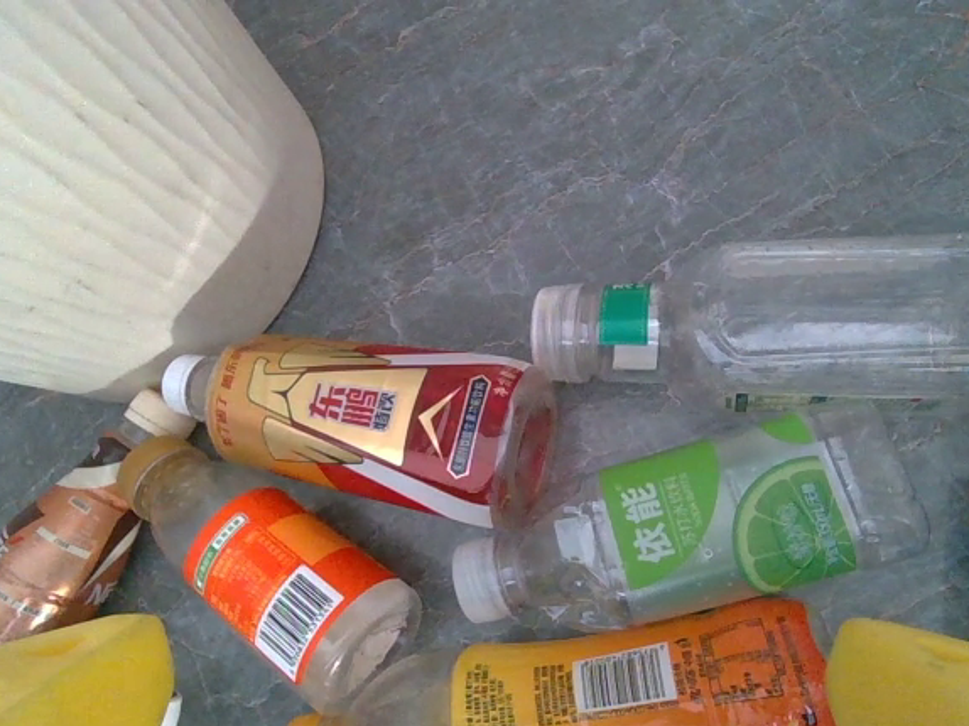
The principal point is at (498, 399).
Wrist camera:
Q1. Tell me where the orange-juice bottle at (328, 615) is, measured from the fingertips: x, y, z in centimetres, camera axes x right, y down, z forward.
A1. -6.3, 4.4, 14.8

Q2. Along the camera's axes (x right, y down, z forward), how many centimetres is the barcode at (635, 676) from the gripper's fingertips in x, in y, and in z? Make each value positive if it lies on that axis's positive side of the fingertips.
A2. 4.5, 5.5, 12.1

